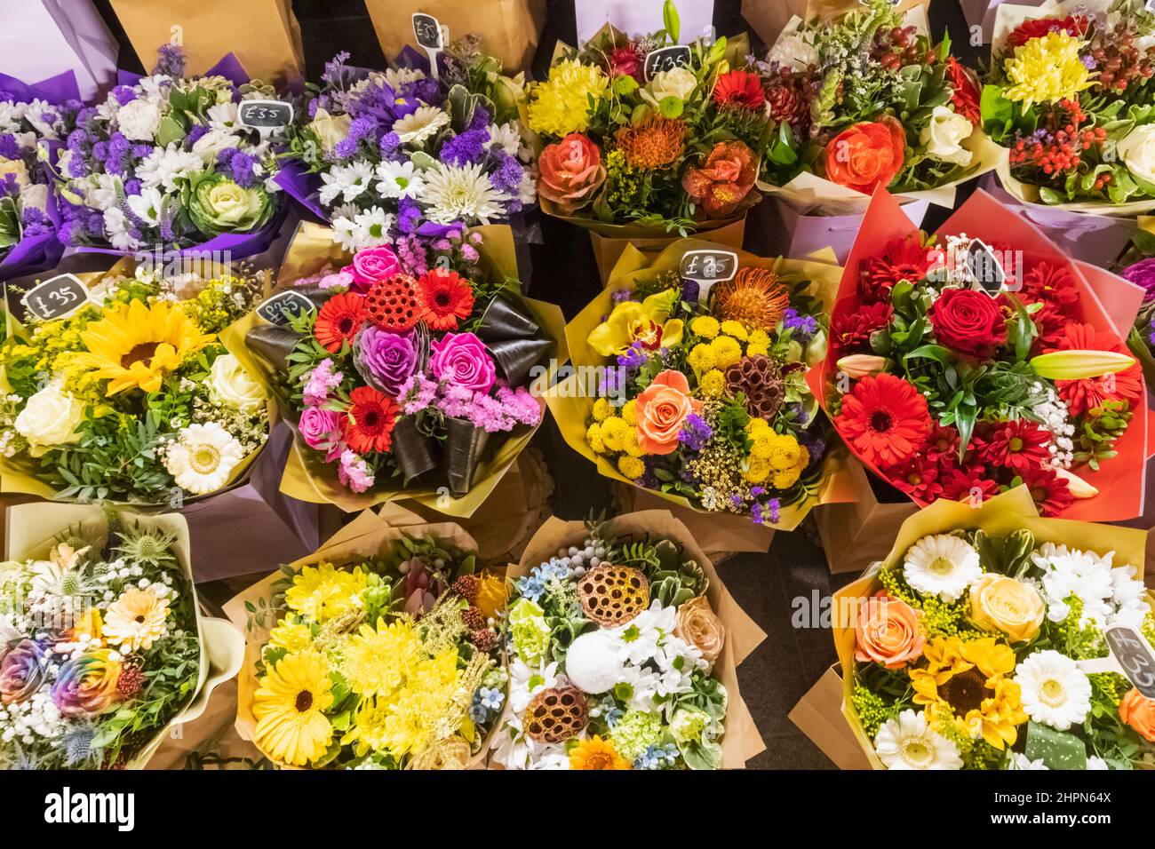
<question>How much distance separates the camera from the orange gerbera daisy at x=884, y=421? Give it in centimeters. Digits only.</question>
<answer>84.2</answer>
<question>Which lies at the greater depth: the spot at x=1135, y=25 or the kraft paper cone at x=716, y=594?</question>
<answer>spot at x=1135, y=25</answer>
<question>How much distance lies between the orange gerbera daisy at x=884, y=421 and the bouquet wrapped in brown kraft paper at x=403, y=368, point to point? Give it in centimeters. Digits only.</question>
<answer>50.4</answer>
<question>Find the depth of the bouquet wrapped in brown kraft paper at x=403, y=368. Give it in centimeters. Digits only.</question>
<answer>87.8</answer>
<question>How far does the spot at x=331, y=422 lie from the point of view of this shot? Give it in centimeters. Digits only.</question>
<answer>88.3</answer>
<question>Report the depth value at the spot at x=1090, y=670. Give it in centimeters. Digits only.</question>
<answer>76.7</answer>
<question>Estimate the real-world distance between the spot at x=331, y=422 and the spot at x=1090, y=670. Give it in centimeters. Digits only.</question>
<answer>78.5</answer>
